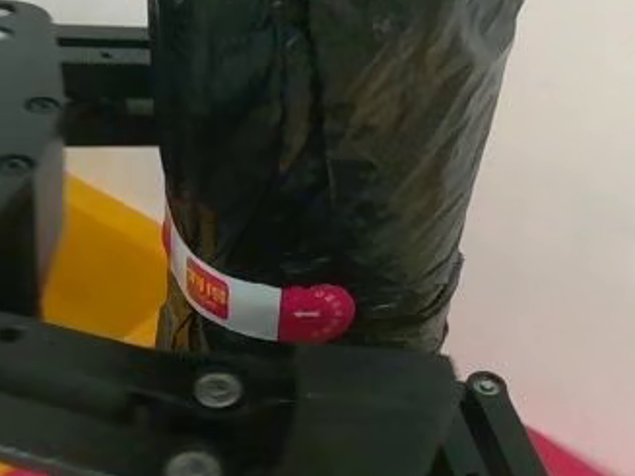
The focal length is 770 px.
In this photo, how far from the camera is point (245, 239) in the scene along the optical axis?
0.354 ft

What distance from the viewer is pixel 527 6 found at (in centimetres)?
20.9

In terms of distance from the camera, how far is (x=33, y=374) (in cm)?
8.5

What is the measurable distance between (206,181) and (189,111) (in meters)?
0.010

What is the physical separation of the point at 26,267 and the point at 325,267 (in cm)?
4.1

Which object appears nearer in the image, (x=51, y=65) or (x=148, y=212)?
(x=51, y=65)

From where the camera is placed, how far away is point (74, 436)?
8.1 centimetres

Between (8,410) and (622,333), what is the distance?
20.4 cm

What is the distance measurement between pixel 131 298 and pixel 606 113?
224 millimetres

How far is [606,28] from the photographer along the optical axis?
19.9cm

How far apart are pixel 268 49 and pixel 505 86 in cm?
14.9

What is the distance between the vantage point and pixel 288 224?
106 mm

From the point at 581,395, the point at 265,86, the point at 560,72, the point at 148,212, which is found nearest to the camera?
the point at 265,86

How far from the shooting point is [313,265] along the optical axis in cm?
11.0

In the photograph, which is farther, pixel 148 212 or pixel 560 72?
pixel 148 212

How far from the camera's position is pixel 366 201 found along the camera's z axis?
10.5 cm

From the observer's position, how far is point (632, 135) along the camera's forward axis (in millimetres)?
210

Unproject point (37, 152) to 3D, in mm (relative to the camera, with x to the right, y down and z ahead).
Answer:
(-37, -11, 97)

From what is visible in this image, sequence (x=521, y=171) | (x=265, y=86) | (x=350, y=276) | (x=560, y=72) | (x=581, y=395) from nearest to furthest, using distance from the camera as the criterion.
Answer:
(x=265, y=86) < (x=350, y=276) < (x=560, y=72) < (x=521, y=171) < (x=581, y=395)

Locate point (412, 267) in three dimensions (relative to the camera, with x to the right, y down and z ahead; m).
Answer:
(0.014, 0.004, 0.116)

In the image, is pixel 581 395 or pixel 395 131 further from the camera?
pixel 581 395

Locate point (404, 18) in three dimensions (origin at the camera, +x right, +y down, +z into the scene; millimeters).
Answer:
(10, -26, 88)

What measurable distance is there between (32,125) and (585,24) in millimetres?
154
